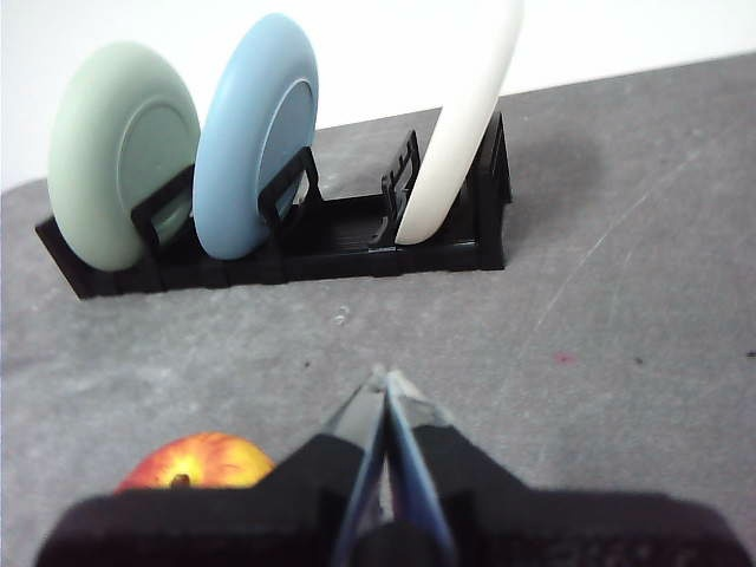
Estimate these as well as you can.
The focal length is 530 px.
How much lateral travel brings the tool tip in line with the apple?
0.076 m left.
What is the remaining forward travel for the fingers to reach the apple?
0.057 m.
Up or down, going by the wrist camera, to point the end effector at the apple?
Down.
